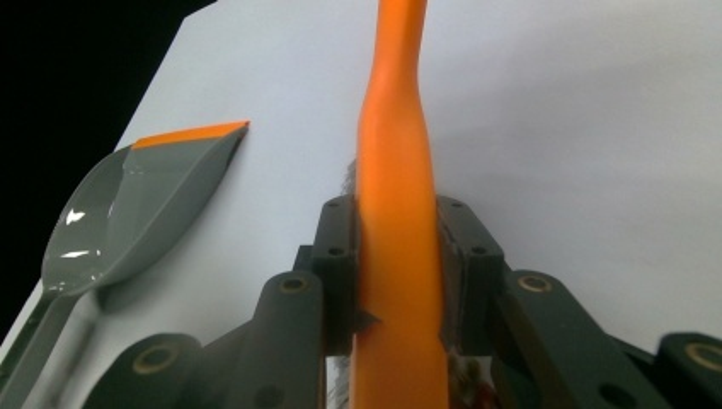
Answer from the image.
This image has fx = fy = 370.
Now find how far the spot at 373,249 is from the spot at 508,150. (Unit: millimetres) 87 millimeters
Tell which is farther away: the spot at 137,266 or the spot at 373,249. the spot at 137,266
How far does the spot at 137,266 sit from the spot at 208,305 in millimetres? 73 millimeters
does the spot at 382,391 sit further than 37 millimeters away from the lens yes
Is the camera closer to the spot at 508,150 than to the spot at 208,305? yes
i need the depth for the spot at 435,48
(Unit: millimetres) 192 millimeters
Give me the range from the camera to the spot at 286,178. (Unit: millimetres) 217 millimeters
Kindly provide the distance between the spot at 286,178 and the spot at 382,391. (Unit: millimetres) 160 millimeters
